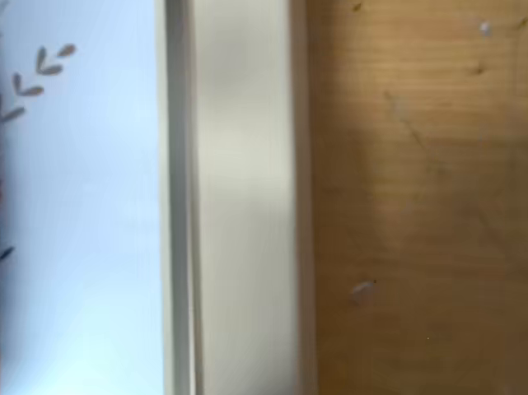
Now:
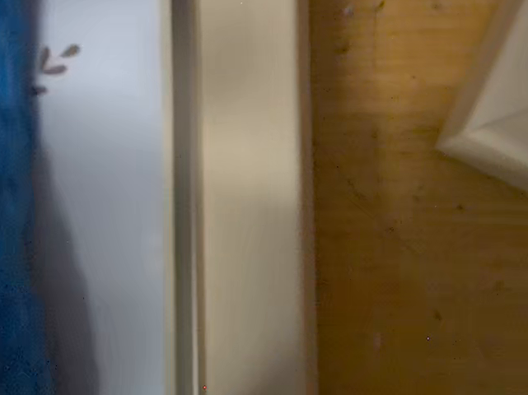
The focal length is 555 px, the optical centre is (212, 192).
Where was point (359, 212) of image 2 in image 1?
[491, 250]
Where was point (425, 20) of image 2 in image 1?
out of view
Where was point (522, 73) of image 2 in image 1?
out of view
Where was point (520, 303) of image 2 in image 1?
out of view
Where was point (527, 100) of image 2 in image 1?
out of view
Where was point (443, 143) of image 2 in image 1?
out of view
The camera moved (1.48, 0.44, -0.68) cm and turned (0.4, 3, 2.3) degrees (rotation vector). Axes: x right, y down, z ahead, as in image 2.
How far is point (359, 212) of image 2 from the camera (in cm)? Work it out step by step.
Match in image 1: (491, 250)
Lens distortion: small
Corrected for the turn = (491, 250) rotated by (-0.4, -3, -2.3) degrees = (458, 242)
Disparity in x = 458 - 359 = 99 px
Pixels from centre = 458 - 212 = 246 px
Depth = (focal length · move right - pixels from centre · move ahead) / disparity = (555 · 1.48 - 246 · (-0.68)) / 99 = (821.4 - (-167.28)) / 99 = 988.68 / 99 = 10.0 cm
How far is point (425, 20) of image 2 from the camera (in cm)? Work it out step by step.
Match in image 1: out of view, so can't triangulate
Estimated depth ≈ 10.0 cm
